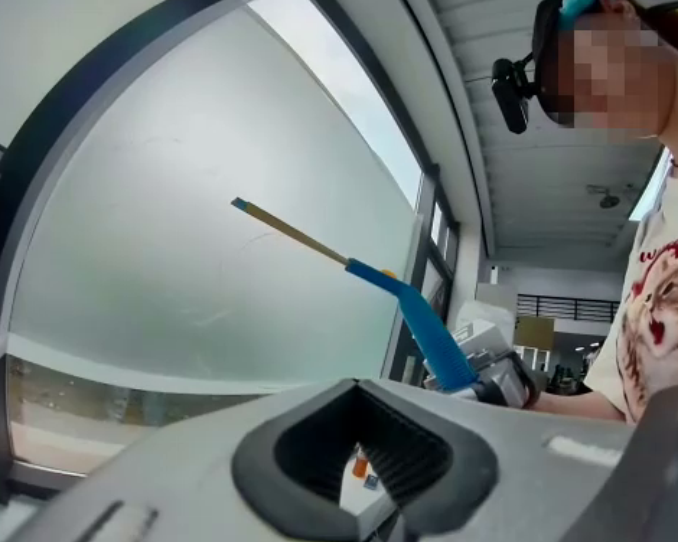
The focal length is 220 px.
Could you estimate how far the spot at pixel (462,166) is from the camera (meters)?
1.583m.
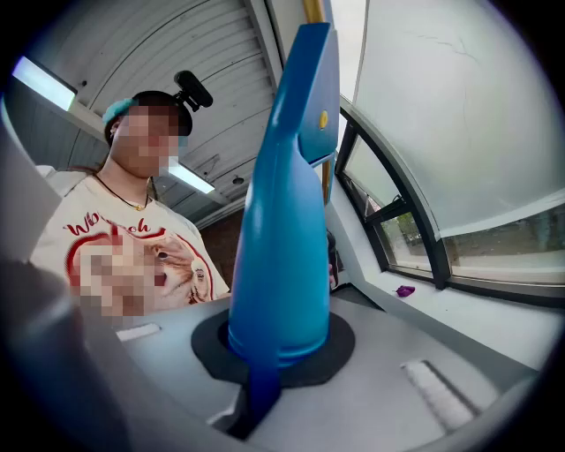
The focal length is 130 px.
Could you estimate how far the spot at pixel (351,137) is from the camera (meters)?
1.124m.
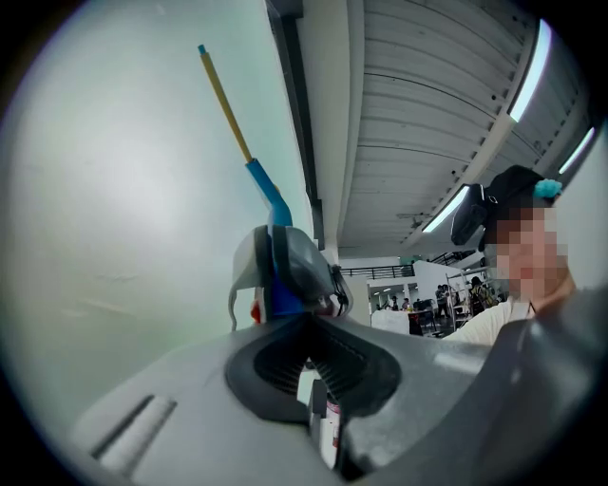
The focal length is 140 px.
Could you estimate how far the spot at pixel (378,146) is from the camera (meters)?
1.270m.
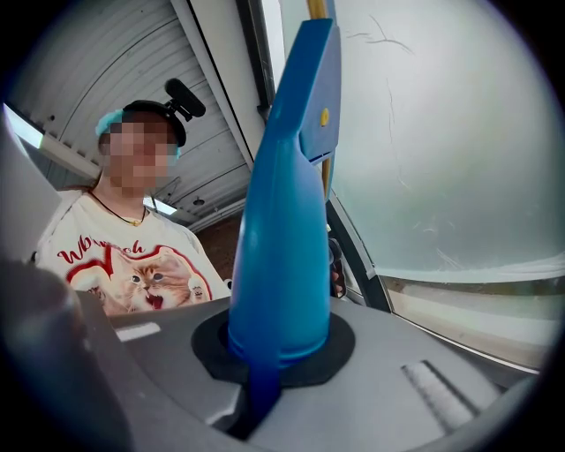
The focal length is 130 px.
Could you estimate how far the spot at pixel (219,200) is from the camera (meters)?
2.936m.
